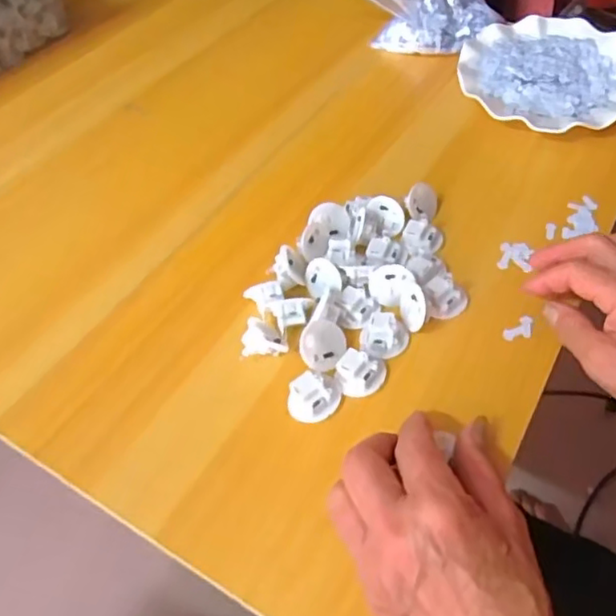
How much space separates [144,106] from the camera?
2.115ft

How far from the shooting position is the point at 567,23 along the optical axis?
0.583 meters

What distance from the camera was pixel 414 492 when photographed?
0.317 m

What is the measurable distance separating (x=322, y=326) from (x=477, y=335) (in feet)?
0.348

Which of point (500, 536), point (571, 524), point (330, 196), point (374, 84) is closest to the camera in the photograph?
point (500, 536)

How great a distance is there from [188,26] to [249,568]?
23.34 inches

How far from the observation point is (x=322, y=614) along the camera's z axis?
0.356m

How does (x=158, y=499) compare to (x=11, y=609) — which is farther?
(x=11, y=609)

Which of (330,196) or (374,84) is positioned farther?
(374,84)

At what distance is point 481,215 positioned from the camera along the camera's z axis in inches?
19.02

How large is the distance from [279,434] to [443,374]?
0.355ft

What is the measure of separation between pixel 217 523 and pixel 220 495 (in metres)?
0.015

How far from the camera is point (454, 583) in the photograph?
298 mm

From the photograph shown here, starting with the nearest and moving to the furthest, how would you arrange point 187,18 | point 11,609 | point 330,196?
point 330,196 < point 187,18 < point 11,609

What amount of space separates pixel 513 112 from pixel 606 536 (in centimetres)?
61.1

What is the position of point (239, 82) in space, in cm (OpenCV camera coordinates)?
(-7.0, -23.7, 64.4)

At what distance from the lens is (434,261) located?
0.448 metres

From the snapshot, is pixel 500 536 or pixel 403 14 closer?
pixel 500 536

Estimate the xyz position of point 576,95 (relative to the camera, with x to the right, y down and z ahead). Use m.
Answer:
(0.254, -0.201, 0.531)

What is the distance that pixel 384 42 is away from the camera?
2.098 ft

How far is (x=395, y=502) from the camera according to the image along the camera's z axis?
0.319 m

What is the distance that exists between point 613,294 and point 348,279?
182 mm

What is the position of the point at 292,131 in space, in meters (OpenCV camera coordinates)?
(-0.013, -0.168, 0.584)
